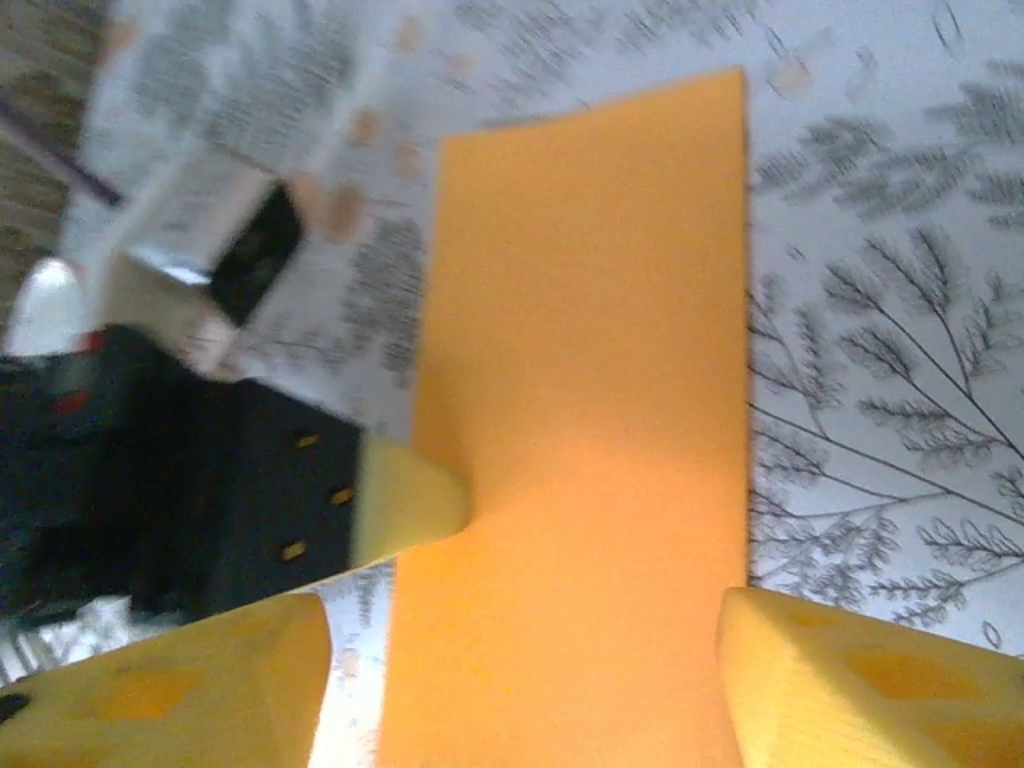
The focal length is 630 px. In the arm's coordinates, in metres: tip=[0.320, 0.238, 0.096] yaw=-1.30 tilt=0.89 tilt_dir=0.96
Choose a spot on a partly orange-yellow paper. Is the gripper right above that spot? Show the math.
Partly orange-yellow paper: pixel (584, 356)
Spot straight below the gripper: (715, 575)
Offset right in the image ≈ -0.035 m
Offset up in the image ≈ 0.062 m
Image right, in the arm's axes = (cos(yaw), sin(yaw)) = (cos(-1.30), sin(-1.30)) = (0.267, -0.964)
Image up, in the arm's axes = (-sin(yaw), cos(yaw)) = (0.964, 0.267)
Move = offset right × image right + offset up × image up = -0.035 × (0.267, -0.964) + 0.062 × (0.964, 0.267) = (0.050, 0.050) m
Target = tip + move = (0.320, 0.238) + (0.050, 0.050) = (0.370, 0.288) m
Distance to move = √(0.050² + 0.050²) = 0.071 m
Lined up (within 0.02 m)? 0.071 ≥ 0.02, so no
